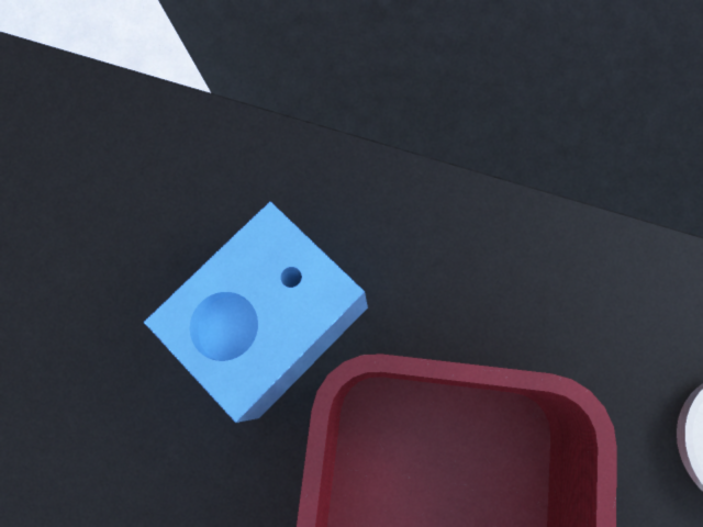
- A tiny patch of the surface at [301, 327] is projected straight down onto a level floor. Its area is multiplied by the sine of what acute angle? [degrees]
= 90
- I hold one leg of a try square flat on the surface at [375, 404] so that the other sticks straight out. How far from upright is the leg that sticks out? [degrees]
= 0
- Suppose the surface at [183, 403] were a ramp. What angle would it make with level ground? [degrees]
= 0
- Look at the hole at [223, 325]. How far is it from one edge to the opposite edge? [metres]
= 0.034
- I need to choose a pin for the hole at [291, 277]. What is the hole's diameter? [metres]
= 0.011
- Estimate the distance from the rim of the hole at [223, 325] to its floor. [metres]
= 0.013
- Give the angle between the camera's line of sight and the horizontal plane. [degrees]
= 76
